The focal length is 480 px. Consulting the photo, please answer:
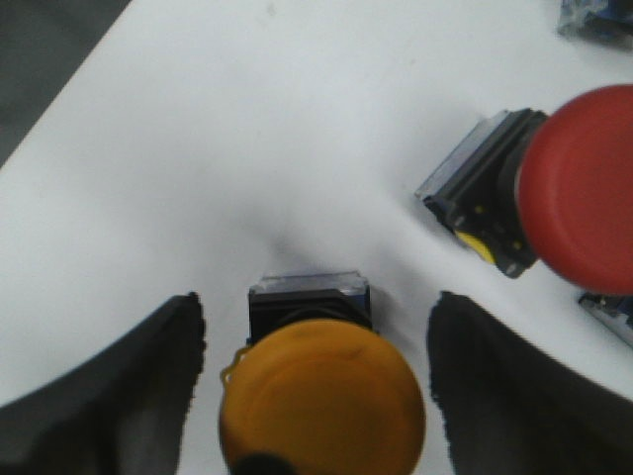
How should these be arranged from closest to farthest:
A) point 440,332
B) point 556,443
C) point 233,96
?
point 556,443, point 440,332, point 233,96

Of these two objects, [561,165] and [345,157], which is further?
[345,157]

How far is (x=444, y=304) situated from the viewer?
4.42 inches

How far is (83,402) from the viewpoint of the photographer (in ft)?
0.23

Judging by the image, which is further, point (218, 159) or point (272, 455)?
point (218, 159)

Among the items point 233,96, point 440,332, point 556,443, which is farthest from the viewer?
point 233,96

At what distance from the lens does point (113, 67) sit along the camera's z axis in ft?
0.51

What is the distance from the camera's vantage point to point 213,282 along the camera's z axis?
0.524 feet

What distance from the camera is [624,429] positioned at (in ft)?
0.21

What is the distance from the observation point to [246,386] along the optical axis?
88 millimetres

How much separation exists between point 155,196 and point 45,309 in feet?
0.17

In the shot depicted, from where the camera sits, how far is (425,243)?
0.532ft

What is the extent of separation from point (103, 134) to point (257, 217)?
0.06 m

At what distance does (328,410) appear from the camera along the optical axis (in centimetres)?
8.7

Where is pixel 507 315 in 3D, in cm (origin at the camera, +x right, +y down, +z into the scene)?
(6.4, 3.4, 16.5)

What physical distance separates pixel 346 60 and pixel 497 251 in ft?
0.25

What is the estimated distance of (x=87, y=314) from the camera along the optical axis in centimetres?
15.8

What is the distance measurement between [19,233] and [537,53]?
0.581 feet

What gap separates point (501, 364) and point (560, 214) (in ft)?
0.09

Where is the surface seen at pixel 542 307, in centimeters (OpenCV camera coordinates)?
(7.6, 3.1, 16.5)

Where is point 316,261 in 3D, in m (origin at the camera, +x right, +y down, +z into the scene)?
(0.000, 0.015, 0.161)

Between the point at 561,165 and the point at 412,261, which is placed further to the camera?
the point at 412,261

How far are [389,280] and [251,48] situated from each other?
0.09m
